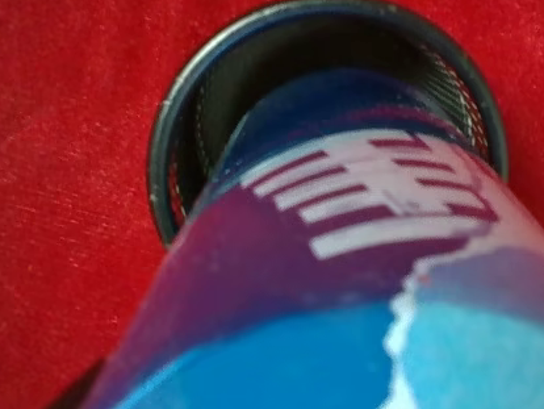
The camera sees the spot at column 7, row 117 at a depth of 28.9 cm.
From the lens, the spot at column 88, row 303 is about 30.8 cm away.
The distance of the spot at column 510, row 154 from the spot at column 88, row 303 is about 16.8 cm.
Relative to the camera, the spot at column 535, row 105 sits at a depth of 29.1 cm.
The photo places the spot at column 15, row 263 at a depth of 30.3 cm.
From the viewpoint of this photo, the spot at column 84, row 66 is 28.5 cm away.
